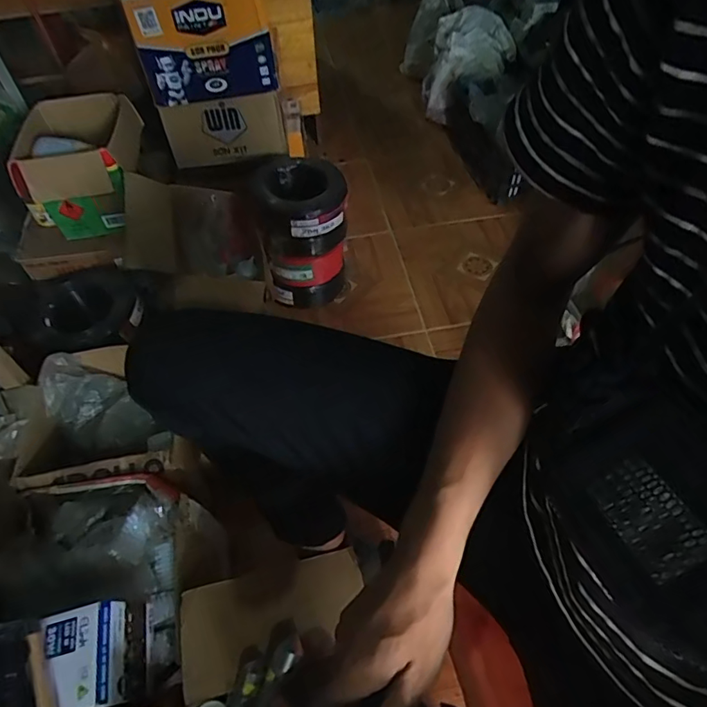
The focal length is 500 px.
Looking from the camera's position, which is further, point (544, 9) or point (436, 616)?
point (544, 9)

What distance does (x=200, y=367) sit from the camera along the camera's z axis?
0.498 metres

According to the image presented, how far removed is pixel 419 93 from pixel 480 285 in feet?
2.870

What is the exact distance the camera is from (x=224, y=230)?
1.202 meters

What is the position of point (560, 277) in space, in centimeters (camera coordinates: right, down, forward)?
(15.7, -5.8, 38.1)

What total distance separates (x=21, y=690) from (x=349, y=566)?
37.8 cm

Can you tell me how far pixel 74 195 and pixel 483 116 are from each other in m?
1.062

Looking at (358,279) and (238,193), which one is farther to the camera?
(358,279)

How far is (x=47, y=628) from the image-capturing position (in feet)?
1.887

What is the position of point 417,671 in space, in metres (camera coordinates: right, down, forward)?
(0.043, 0.213, 0.335)

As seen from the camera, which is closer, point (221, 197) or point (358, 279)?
point (221, 197)

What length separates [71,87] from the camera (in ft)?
5.028

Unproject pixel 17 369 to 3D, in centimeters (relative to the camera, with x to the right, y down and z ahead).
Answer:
(-59.7, 2.8, 89.5)

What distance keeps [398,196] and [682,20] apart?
1394 mm

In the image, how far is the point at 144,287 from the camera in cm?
116.8

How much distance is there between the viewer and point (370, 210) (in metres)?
1.497

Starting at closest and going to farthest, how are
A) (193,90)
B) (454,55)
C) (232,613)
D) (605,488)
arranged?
(605,488)
(232,613)
(193,90)
(454,55)

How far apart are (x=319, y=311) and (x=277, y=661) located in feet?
2.751

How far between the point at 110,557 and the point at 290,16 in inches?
57.13

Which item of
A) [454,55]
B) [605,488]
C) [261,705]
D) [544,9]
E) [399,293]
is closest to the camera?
[605,488]

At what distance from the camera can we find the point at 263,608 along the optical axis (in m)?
0.656

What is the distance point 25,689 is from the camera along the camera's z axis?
1.675 ft

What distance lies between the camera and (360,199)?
4.955ft
